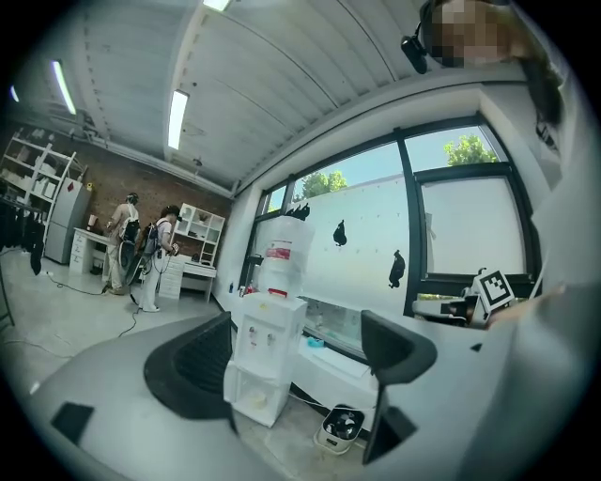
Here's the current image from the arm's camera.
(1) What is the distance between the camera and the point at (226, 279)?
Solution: Somewhere near 2534 mm.
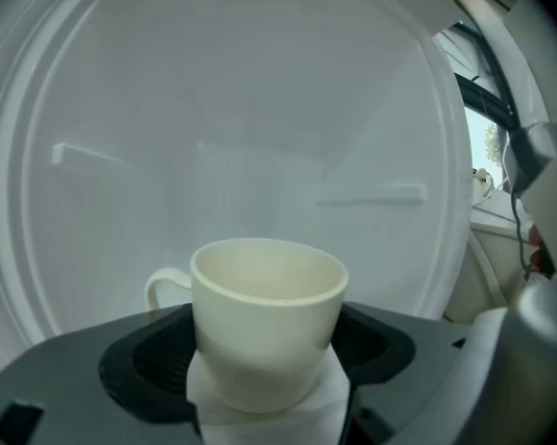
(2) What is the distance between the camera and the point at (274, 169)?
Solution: Somewhere near 456 mm.
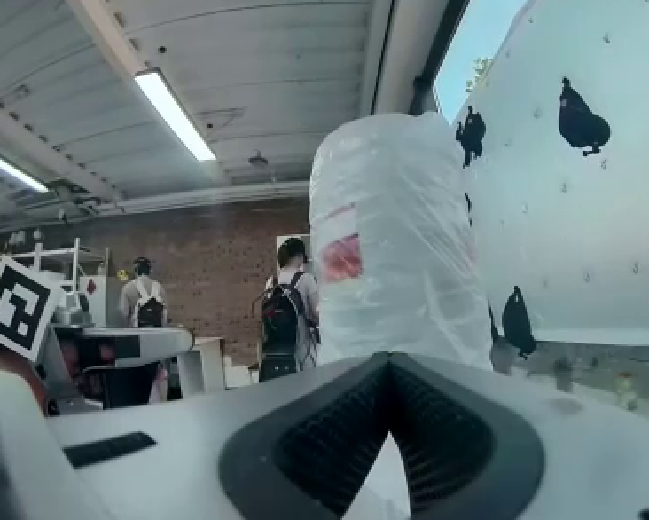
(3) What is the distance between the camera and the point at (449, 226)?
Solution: Somewhere near 326 mm.
